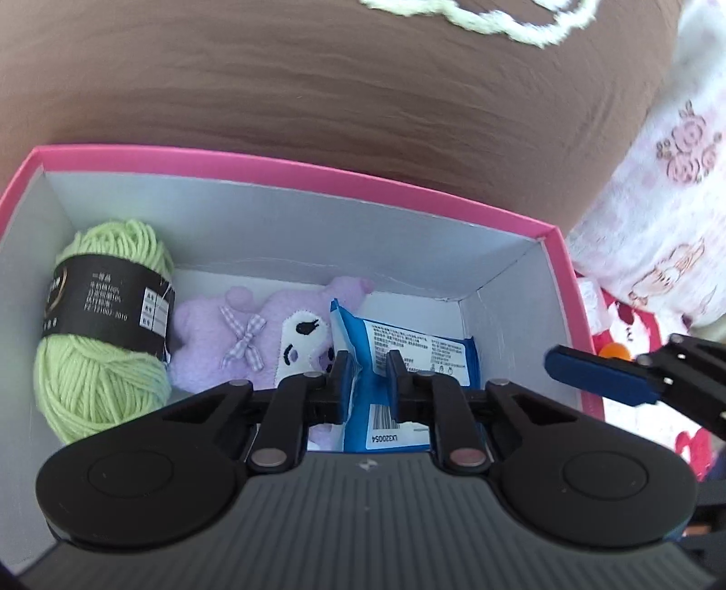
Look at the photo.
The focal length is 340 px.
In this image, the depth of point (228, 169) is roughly 5 inches.
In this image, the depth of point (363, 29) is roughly 4 inches.
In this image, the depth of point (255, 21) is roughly 4 inches.
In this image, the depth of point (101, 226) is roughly 5 inches.
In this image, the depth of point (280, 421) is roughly 3 inches.
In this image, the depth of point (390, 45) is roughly 5 inches.
